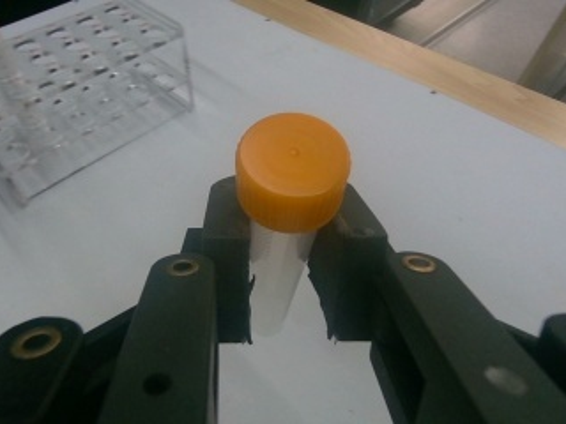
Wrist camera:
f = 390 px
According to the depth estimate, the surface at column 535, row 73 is 135.9 cm from the camera.
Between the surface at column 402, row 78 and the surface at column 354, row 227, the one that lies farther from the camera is the surface at column 402, row 78.
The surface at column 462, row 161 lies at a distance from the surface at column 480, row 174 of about 1.6 cm.
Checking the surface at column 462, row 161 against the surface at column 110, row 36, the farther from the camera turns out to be the surface at column 462, row 161.
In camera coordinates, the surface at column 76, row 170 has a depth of 27.1 cm.
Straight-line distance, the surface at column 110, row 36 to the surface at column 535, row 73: 150.0 cm.
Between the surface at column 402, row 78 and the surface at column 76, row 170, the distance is 29.5 cm.
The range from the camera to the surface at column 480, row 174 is 29.7 cm.
